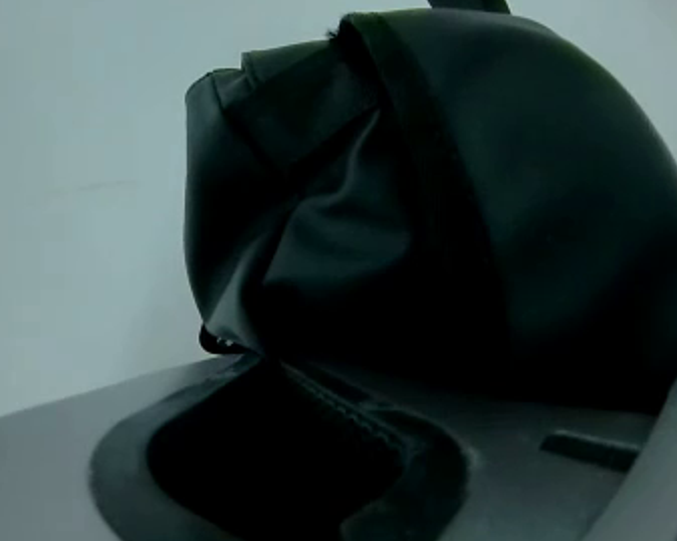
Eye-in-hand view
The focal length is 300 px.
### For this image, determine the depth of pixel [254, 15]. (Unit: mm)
Around 286 mm.

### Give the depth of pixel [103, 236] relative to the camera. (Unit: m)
About 0.261 m.

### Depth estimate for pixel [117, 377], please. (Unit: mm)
About 285 mm.

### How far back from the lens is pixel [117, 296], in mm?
It's roughly 275 mm from the lens.

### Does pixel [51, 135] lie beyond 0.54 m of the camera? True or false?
False.

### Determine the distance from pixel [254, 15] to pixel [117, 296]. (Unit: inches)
approx 15.1 in

